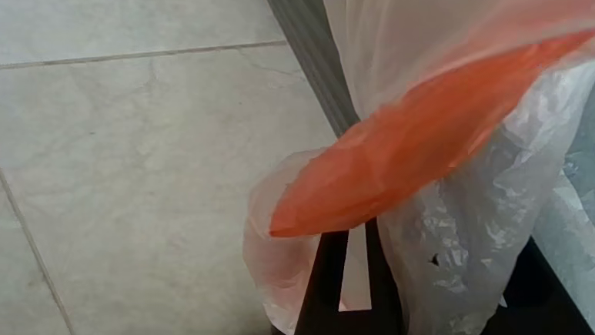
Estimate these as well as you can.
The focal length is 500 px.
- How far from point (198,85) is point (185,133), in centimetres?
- 4.1 centimetres
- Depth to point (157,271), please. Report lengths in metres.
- 0.466 metres
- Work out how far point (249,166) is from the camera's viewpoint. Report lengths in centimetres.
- 43.1 centimetres
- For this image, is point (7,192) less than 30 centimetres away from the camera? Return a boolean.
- false
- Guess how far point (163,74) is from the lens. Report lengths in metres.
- 0.377 metres
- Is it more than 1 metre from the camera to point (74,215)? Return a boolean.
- false
